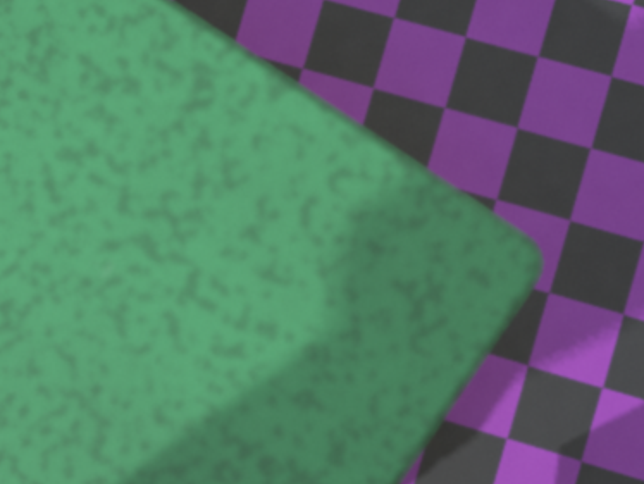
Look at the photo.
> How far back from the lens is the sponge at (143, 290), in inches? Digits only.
2.8
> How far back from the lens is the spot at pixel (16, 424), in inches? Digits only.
2.7
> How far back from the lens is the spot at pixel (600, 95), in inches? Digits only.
4.3
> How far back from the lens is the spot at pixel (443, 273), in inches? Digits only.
2.7
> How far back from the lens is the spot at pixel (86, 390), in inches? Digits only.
2.7
